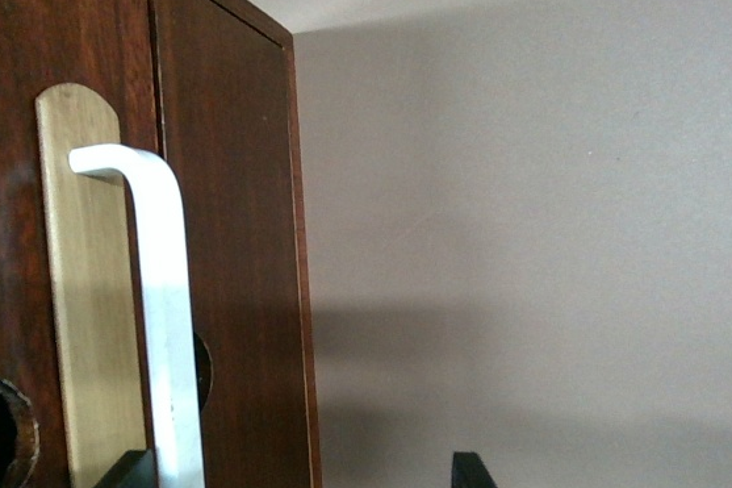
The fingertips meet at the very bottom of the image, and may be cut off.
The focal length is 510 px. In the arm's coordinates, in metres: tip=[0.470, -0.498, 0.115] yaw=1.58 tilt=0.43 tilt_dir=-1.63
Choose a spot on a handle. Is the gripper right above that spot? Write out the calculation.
Handle: pixel (167, 358)
Going straight down, the gripper lands at: (413, 385)
Gap right in the picture ≈ -0.021 m
Gap up in the picture ≈ 0.045 m
Picture right, in the arm's axes = (cos(yaw), sin(yaw)) = (cos(1.58), sin(1.58)) = (-0.009, 1.000)
Picture up, in the arm's axes = (-sin(yaw), cos(yaw)) = (-1.000, -0.009)
Move = gap right × picture right + gap up × picture up = -0.021 × (-0.009, 1.000) + 0.045 × (-1.000, -0.009) = (-0.045, -0.021) m
New position = tip + move = (0.470, -0.498) + (-0.045, -0.021) = (0.425, -0.519) m
Length of the move = √((-0.045)² + (-0.021)²) = 0.050 m
Lined up (within 0.02 m)? 0.050 ≥ 0.02, so no
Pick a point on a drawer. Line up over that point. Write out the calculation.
Drawer: pixel (225, 292)
Going straight down, the gripper lands at: (413, 385)
Gap right in the picture ≈ -0.063 m
Gap up in the picture ≈ 0.057 m
Picture right, in the arm's axes = (cos(yaw), sin(yaw)) = (cos(1.58), sin(1.58)) = (-0.009, 1.000)
Picture up, in the arm's axes = (-sin(yaw), cos(yaw)) = (-1.000, -0.009)
Move = gap right × picture right + gap up × picture up = -0.063 × (-0.009, 1.000) + 0.057 × (-1.000, -0.009) = (-0.056, -0.064) m
New position = tip + move = (0.470, -0.498) + (-0.056, -0.064) = (0.414, -0.562) m
Length of the move = √((-0.056)² + (-0.064)²) = 0.085 m
Lined up already (within 0.02 m)? 0.085 ≥ 0.02, so no
